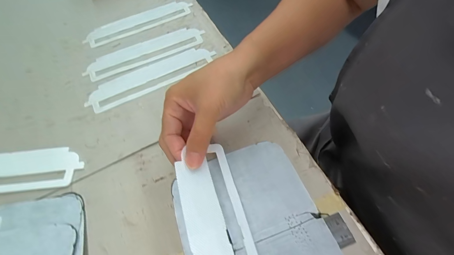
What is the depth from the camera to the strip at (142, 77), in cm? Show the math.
Opposite edges: (85, 105), (215, 51)
Actual size across the line of sight ≈ 20.2 cm
Size in the image = √((215 - 85)² + (105 - 51)²) = 141 px
Focal length ≈ 260 px
Depth = focal length · actual size / size in the image = 260 · 20.2 / 141 = 37.2 cm
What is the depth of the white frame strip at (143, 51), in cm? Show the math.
Opposite edges: (82, 74), (204, 31)
Actual size across the line of sight ≈ 20.4 cm
Size in the image = √((204 - 82)² + (74 - 31)²) = 129 px
Depth = focal length · actual size / size in the image = 260 · 20.4 / 129 = 41.1 cm
